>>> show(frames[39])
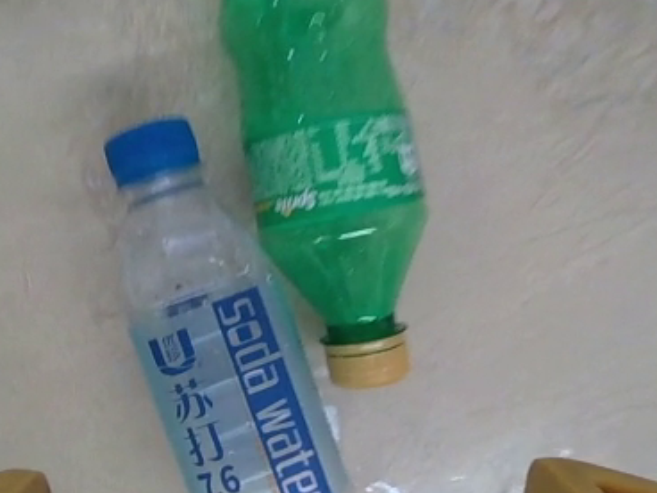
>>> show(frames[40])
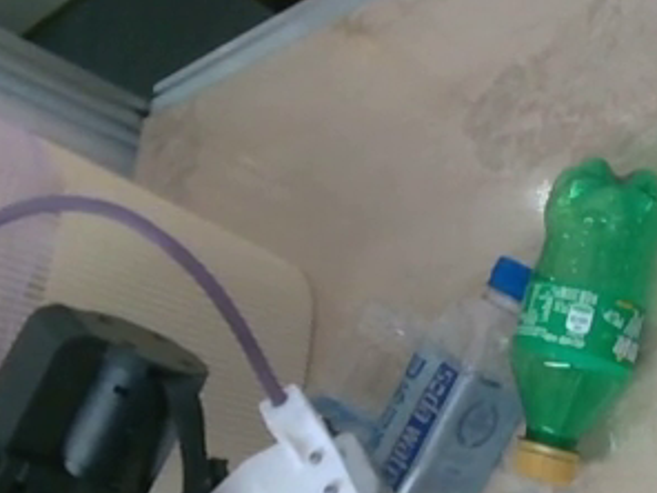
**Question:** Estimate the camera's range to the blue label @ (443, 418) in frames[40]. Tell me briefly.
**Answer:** Roughly 451 millimetres.

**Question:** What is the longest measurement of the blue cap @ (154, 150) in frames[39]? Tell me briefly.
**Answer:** Looks like 31 millimetres.

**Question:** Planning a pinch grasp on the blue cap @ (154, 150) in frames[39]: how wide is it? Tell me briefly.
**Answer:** roughly 18 millimetres

